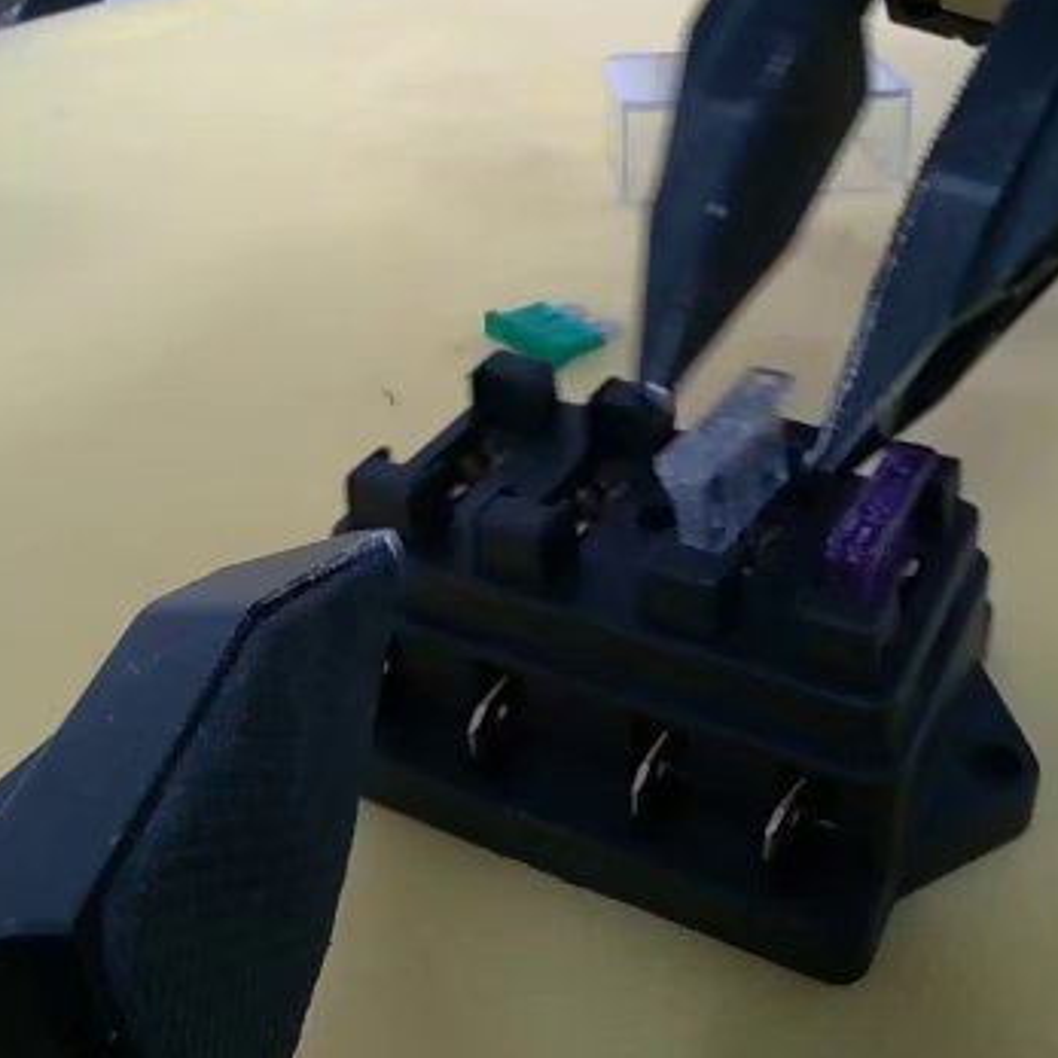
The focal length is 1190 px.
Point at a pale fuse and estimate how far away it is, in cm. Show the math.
Location: (724, 458)
Endpoints: (697, 425), (775, 493)
Size in pixels = √((775 − 697)² + (493 − 425)²) = 103 px
Actual size ≈ 1.1 cm
Distance from the camera = focal length × actual size / size in pixels = 1190 × 1.1 / 103 = 12.7 cm
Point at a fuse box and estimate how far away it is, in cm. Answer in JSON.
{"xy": [690, 672], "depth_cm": 11.8}
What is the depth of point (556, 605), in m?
0.12
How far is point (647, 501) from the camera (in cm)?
13.3
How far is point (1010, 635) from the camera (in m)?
0.16
